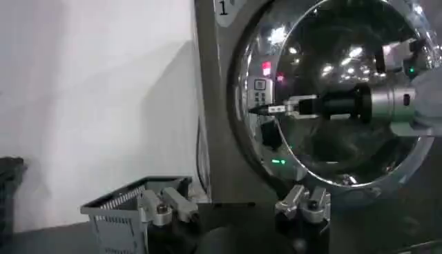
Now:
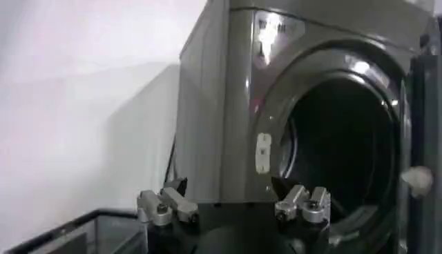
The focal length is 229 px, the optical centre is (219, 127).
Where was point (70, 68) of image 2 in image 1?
[108, 64]
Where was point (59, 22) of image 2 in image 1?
[93, 28]
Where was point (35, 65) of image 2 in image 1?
[85, 67]
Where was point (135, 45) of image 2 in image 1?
[153, 31]
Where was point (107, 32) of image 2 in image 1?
[129, 26]
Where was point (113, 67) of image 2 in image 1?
[140, 55]
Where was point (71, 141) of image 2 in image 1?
[122, 122]
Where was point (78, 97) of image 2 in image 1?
[119, 86]
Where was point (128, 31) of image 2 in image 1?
[145, 19]
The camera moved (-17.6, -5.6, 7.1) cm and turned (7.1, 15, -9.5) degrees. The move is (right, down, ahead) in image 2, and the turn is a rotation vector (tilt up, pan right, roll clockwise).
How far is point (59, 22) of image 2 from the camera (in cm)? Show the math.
Match in image 1: (93, 28)
Lens distortion: small
Without the rotation = (93, 28) rotated by (-7.1, -15, 9.5) degrees = (31, 18)
Disparity in x = 31 − 59 = -28 px
Pixels from centre = 31 − 219 = -188 px
Depth = (focal length × move right − pixels from centre × move ahead) / disparity = (229 × (-17.6) − (-188) × 7.1) / (-28) = (-4030.4 − (-1334.8)) / (-28) = -2695.6 / (-28) = 96.3 cm
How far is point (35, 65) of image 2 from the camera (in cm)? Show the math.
Match in image 1: (85, 67)
Lens distortion: small
Without the rotation = (85, 67) rotated by (-7.1, -15, 9.5) degrees = (8, 57)
Disparity in x = 8 − 35 = -27 px
Pixels from centre = 8 − 219 = -211 px
Depth = (focal length × move right − pixels from centre × move ahead) / disparity = (229 × (-17.6) − (-211) × 7.1) / (-27) = (-4030.4 − (-1498.1)) / (-27) = -2532.3 / (-27) = 93.8 cm
